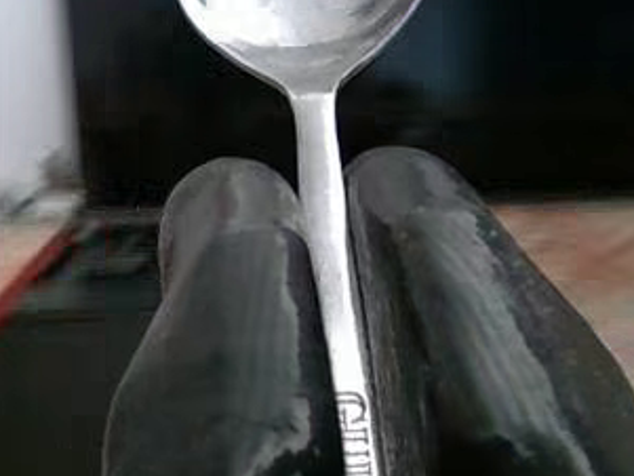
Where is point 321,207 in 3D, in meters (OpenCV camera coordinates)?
(0.000, -0.004, 0.100)

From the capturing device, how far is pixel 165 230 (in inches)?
3.58

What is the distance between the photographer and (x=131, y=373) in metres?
0.068

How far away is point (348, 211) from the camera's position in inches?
3.89

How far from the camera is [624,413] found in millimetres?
69

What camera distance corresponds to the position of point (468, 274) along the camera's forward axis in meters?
0.071

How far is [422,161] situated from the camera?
0.099m

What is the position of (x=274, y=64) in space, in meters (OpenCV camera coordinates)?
(-0.006, -0.024, 0.116)

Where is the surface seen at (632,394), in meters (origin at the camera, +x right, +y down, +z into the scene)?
(0.025, 0.013, 0.070)

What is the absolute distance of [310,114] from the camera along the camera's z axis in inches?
4.48

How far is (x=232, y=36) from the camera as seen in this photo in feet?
0.385

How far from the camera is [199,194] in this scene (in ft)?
0.301
